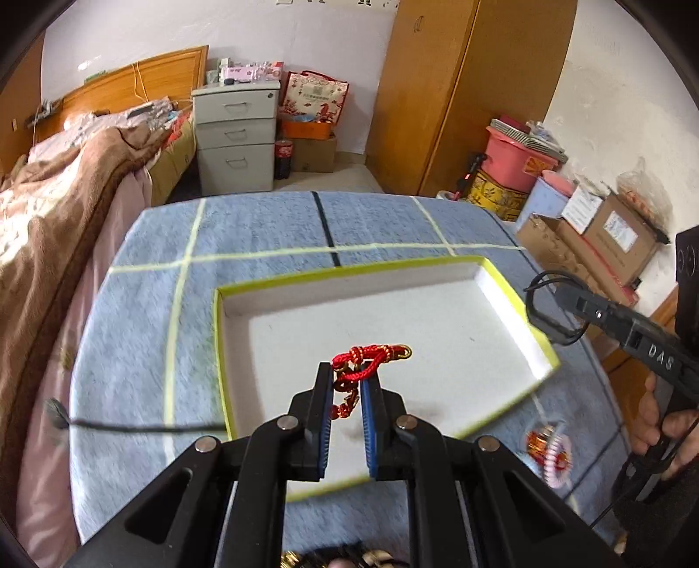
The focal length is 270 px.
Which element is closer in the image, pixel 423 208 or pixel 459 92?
pixel 423 208

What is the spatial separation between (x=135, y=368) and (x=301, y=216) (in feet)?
0.808

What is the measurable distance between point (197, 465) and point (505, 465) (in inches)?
3.19

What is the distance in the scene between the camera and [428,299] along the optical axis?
0.258 metres

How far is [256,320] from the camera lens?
0.210 m

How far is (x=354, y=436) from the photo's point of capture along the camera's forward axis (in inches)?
6.50

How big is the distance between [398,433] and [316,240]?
24.5 centimetres

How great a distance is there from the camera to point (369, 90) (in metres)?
1.299

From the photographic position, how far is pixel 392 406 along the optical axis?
8.5 centimetres

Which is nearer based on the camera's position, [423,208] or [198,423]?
[198,423]

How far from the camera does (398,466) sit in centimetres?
6.2

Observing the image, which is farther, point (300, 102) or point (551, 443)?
point (300, 102)

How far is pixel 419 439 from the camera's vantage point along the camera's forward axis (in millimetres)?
67

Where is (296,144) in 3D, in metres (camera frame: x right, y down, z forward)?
(-0.273, -0.879, 1.313)

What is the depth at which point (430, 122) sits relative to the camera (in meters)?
0.874

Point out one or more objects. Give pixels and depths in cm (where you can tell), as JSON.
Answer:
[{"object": "black cable", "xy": [529, 309]}, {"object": "white tray", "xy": [349, 272], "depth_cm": 22.5}, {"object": "blue checked cloth", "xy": [261, 227], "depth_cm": 28.8}, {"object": "bed", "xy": [65, 196]}, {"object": "red cord bracelet", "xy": [371, 353]}]

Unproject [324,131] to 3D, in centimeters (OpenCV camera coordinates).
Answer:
(-11.7, -96.0, 130.0)

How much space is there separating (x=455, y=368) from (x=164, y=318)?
25.3 centimetres
